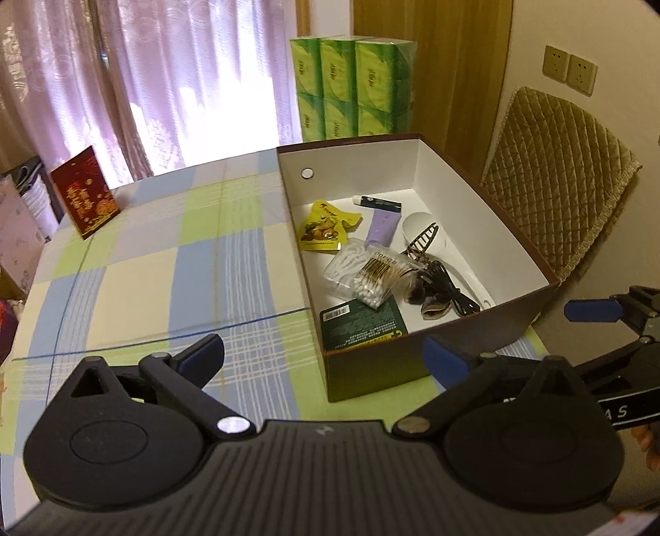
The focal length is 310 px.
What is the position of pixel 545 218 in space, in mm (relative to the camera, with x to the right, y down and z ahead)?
(576, -117, 648)

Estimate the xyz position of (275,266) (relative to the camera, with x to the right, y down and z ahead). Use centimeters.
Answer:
(-7.0, 0.4, 43.2)

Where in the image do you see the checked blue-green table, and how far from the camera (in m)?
(173,264), 0.439 m

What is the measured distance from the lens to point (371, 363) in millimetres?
238

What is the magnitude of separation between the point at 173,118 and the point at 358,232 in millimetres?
1306

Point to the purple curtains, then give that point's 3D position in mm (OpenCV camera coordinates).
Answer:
(165, 83), at (-747, -844, 1122)

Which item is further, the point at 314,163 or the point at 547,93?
the point at 547,93

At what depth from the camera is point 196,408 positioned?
0.211 ft

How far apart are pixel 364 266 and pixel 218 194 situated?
1.188 feet

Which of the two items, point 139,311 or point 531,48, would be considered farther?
point 531,48

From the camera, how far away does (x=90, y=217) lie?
479mm

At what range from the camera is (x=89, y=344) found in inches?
13.21

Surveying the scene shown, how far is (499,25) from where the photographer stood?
1.836ft

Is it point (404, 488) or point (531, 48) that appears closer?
point (404, 488)

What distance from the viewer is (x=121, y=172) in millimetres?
1271

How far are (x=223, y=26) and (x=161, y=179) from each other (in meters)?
0.934

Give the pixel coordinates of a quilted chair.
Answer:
[557, 186]

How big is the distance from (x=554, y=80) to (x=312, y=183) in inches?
28.05

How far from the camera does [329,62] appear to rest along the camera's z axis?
500 mm

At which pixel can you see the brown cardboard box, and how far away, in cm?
(371, 367), 24.3 cm

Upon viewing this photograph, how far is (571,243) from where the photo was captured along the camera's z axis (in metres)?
0.570
